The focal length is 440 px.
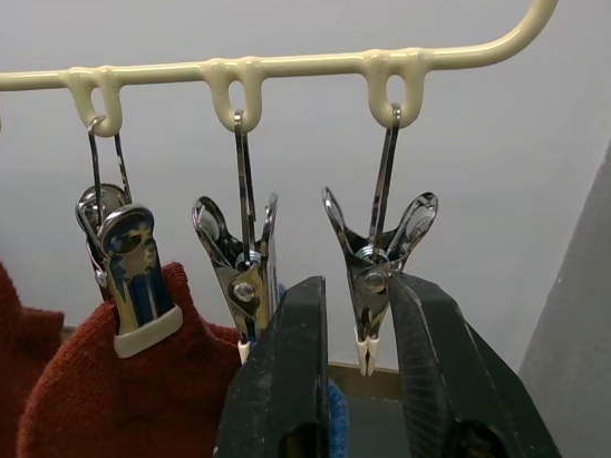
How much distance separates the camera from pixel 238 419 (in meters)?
0.063

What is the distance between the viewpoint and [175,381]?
13.7cm

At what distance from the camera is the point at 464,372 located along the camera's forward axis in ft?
0.217

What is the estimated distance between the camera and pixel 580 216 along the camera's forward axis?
0.792 metres

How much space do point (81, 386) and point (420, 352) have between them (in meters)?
0.102

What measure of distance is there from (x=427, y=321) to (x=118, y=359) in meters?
0.095

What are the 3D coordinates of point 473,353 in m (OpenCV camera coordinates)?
(0.028, 0.021, 0.070)

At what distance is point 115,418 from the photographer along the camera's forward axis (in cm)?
13.1

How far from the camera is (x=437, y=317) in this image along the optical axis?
7.7cm

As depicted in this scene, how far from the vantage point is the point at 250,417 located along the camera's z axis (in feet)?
0.204

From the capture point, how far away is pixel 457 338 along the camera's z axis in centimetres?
7.2

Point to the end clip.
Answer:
(376,268)

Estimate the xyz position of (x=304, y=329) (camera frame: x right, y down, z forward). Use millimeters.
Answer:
(0, 18, 76)
